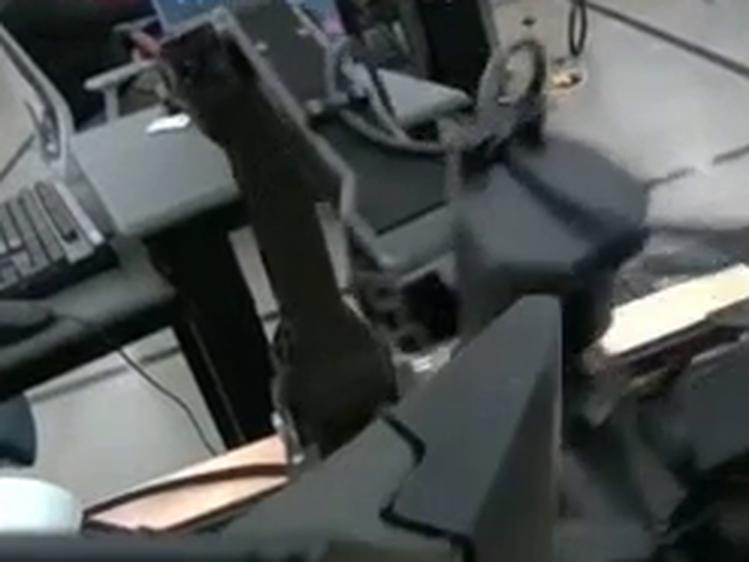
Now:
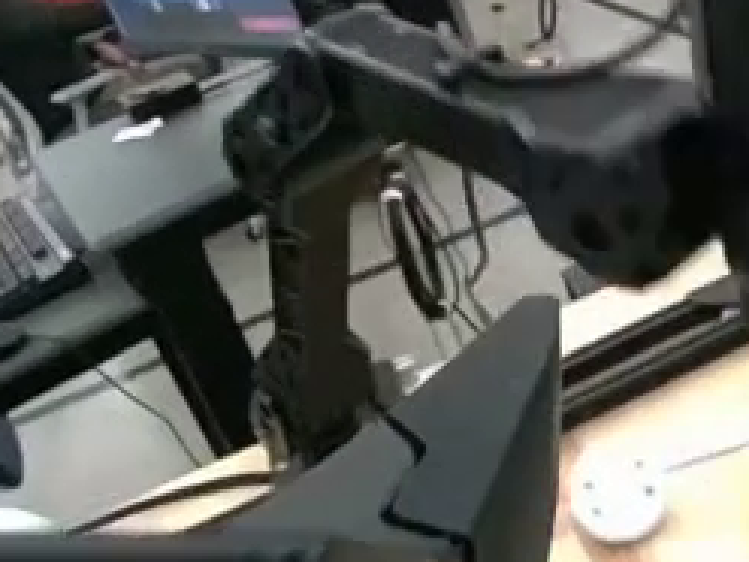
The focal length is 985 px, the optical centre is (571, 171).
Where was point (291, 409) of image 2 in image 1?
[305, 405]
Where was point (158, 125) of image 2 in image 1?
[190, 118]
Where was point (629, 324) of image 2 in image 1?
[648, 341]
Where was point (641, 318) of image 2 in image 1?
[661, 336]
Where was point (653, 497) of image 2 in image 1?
hidden
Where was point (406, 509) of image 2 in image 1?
on the gripper
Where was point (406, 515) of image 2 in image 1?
on the gripper
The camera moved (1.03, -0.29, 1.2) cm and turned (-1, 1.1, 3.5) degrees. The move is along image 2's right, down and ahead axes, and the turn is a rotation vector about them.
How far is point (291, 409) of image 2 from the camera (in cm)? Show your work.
In image 1: (305, 405)
Lens distortion: small
Corrected for the turn = (305, 405) rotated by (1, -1.1, -3.5) degrees = (300, 404)
Disparity in x = 300 − 291 = 9 px, too small to triangulate
Estimated depth ≈ 69.1 cm
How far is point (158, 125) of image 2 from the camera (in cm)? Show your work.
In image 1: (190, 118)
Lens distortion: small
Corrected for the turn = (190, 118) rotated by (1, -1.1, -3.5) degrees = (165, 124)
Disparity in x = 165 − 158 = 7 px, too small to triangulate
Estimated depth ≈ 148.2 cm
